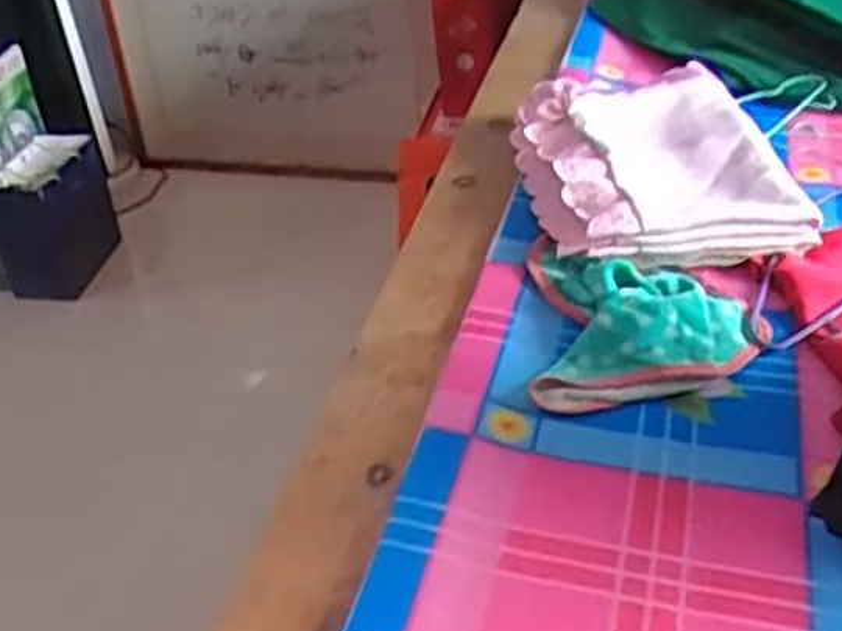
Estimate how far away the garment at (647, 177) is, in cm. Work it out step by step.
Opposite edges: (532, 208), (819, 208)
Physical size ≈ 29.9 cm
Apparent size = 819 − 532 = 287 px
Focal length ≈ 1040 px
Depth = focal length × physical size / apparent size = 1040 × 29.9 / 287 = 108.3 cm
